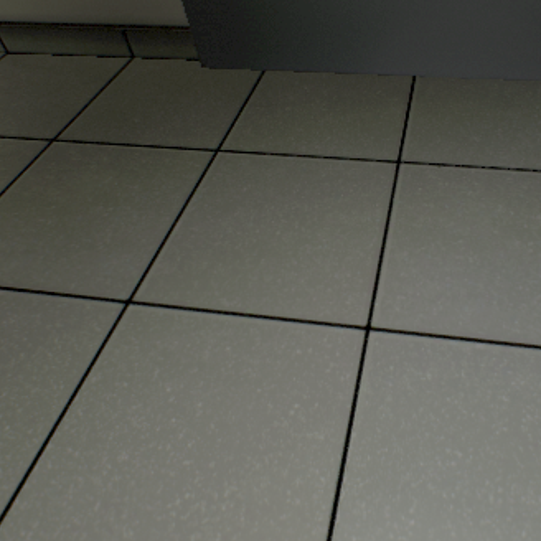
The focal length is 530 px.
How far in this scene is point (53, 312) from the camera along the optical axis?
3.98 ft

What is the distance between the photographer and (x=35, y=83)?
74.0 inches

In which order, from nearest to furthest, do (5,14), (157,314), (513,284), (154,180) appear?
(513,284) < (157,314) < (154,180) < (5,14)

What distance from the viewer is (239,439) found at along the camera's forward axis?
0.95 m

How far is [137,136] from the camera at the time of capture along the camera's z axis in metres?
1.58

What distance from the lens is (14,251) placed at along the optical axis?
4.44ft

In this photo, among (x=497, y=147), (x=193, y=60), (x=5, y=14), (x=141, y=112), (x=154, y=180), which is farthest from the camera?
(x=5, y=14)

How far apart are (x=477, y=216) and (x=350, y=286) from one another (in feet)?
1.13

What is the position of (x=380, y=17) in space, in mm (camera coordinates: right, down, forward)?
(318, -744, 1426)

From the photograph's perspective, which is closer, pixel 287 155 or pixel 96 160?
pixel 287 155

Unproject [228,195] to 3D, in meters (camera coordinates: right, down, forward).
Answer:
(-0.10, -0.19, 1.35)

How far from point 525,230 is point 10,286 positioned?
3.70 ft

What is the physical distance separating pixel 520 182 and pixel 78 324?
1.02 metres

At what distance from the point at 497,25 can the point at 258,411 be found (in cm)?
119

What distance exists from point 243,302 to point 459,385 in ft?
1.49

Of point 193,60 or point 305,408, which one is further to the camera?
point 193,60

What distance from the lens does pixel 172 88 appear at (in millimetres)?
1726

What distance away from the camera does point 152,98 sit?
1.70 m

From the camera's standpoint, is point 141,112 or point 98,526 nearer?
point 98,526

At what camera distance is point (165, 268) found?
123 centimetres

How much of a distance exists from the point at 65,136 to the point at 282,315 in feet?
3.14

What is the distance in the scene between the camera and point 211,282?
118cm

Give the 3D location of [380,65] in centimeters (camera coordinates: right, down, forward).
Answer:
(34, -65, 155)
